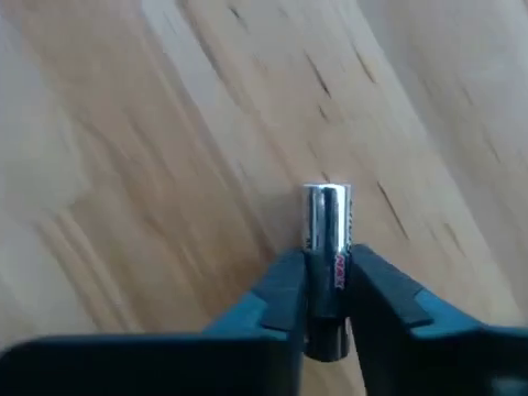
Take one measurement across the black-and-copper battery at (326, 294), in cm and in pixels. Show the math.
Physical size ~ 4.7 cm
Opposite edges: (326, 184), (326, 361)
Size in the image = 361 - 184 = 177 px
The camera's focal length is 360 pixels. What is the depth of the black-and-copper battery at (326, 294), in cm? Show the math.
Distance from the camera = focal length * physical size / size in the image = 360 * 4.7 / 177 = 9.6 cm
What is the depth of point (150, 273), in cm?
10.2
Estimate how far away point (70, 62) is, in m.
0.096
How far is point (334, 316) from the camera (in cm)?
9.2
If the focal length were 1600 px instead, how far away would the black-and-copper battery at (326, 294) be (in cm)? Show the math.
Distance from the camera = focal length * physical size / size in the image = 1600 * 4.7 / 177 = 42.5 cm
